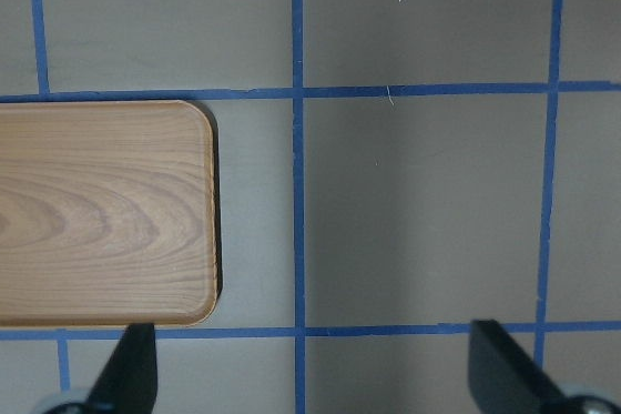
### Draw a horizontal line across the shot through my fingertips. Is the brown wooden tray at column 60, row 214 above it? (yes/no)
yes

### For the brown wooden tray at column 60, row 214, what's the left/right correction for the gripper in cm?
left: 22.0

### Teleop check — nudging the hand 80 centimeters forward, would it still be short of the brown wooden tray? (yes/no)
no

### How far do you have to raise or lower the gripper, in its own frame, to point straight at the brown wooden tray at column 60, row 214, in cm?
down: 4.5

